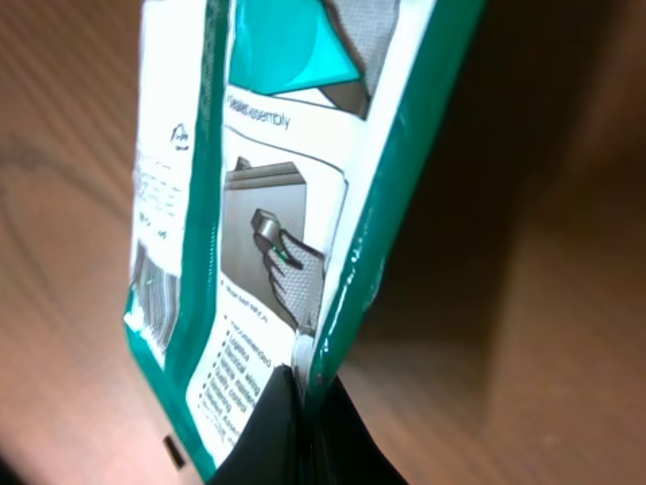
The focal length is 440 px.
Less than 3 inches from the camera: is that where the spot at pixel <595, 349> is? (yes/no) no
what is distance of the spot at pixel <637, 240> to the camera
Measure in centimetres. 12.7 centimetres
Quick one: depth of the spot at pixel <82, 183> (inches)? 7.1 inches
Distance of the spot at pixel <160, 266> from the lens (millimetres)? 147 millimetres
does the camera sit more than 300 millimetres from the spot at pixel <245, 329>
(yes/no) no
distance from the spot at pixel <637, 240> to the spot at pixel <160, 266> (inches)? 5.7 inches
